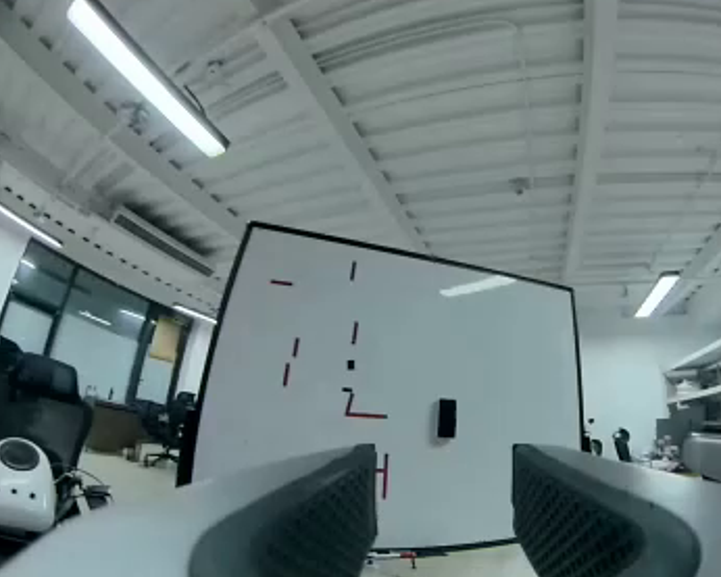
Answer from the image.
Report the depth value at the spot at pixel 496,82.
About 152 cm from the camera.
Find the depth of the spot at pixel 213,305.
Maybe 513 cm.
Can you tell how far the spot at pixel 719,182 is from the camera?
About 142 cm.
Could you check if the spot at pixel 509,167 is closer to the camera than 100 cm? Yes or no?
No.
